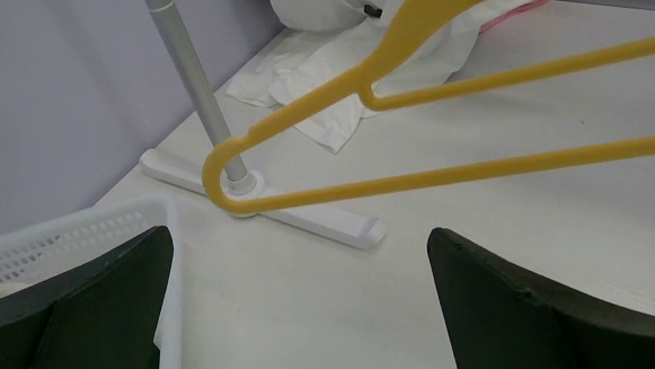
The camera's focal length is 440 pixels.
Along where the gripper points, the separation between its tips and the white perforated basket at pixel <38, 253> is 17 cm.
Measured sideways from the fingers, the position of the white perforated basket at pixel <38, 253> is 30 cm left.
